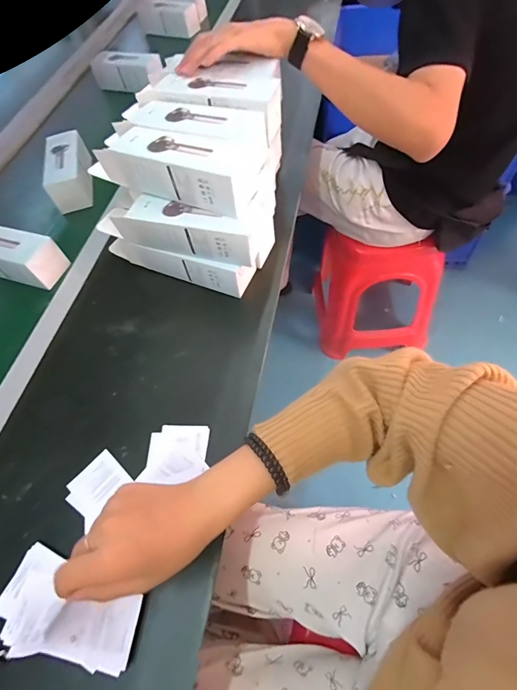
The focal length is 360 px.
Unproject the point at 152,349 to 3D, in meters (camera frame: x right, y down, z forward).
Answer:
(-0.147, 0.006, 0.494)

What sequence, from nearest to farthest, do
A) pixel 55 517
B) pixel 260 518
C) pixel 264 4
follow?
pixel 55 517 → pixel 260 518 → pixel 264 4

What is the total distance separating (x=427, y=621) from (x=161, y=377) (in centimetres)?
39.7

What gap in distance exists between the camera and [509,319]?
4.186 ft

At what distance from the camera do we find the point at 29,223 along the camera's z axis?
2.721 ft

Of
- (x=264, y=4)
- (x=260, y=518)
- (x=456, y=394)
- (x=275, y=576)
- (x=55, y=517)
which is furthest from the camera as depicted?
(x=264, y=4)

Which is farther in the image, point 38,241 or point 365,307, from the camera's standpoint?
point 365,307

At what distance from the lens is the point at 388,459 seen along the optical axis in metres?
0.313

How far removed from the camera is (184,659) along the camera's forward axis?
0.339 meters

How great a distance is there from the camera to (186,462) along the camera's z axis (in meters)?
0.404

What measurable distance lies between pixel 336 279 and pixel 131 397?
2.554 feet

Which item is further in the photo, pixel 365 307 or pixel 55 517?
pixel 365 307

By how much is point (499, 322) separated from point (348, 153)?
88.0cm

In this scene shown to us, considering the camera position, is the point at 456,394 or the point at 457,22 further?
the point at 457,22

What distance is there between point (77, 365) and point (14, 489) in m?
0.157

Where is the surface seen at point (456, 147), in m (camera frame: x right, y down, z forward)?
(0.414, -0.412, 0.743)

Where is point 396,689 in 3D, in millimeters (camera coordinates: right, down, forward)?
(133, 332, 344)

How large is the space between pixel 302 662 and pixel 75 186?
809mm

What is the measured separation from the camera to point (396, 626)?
1.308ft

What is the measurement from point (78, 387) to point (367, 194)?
69.5cm

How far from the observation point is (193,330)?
0.513 meters

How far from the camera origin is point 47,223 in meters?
0.865

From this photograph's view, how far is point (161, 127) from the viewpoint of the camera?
0.435 metres
